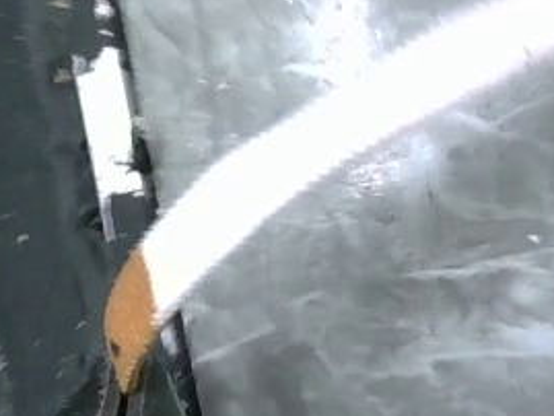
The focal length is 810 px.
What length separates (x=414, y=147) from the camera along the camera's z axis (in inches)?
5.57

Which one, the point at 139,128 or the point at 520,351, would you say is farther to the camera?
the point at 139,128

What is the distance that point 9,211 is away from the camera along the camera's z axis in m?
0.168

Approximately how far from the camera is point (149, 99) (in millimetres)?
159

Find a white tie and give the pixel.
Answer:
(139, 318)

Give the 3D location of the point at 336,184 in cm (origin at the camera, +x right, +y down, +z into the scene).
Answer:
(1.0, -0.4, 14.6)

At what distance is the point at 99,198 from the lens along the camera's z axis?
161 millimetres

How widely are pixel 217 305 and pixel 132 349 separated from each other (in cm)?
2.5

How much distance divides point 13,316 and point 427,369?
0.282ft

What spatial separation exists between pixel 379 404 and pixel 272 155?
0.156 feet

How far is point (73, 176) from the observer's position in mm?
163

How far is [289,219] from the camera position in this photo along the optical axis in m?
0.148

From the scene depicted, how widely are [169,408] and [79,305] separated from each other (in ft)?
0.186

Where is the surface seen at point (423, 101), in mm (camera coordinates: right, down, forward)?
(23, -17, 139)

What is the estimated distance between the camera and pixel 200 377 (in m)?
0.153

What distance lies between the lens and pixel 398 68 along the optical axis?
140 mm
